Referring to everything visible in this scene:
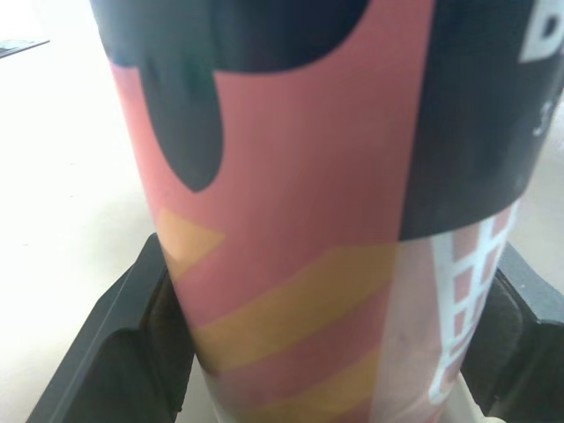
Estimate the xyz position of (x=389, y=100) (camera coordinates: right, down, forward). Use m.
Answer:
(0.012, -0.012, 0.038)

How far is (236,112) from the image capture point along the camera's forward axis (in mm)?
40

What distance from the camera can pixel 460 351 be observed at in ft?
0.20

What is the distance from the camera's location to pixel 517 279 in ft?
0.20

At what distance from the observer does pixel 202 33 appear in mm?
37

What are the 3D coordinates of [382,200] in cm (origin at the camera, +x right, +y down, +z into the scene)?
(1.2, -0.1, 4.4)

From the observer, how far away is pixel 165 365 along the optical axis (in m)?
0.06

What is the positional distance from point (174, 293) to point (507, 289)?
59 millimetres

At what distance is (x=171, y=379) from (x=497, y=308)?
6.1 cm

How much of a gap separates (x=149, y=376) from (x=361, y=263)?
0.139ft

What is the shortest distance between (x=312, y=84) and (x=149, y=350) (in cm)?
5.0

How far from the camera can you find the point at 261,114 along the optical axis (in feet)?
0.13

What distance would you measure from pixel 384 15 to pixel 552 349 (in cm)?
5.8

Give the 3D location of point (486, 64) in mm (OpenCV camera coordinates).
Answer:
(22, -16, 38)

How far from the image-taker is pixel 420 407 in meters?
0.06

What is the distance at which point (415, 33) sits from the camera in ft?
0.12

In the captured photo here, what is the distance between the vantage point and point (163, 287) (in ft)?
0.21

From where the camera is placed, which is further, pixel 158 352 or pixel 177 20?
pixel 158 352

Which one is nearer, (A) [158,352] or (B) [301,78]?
(B) [301,78]

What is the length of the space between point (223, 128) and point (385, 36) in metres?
0.02
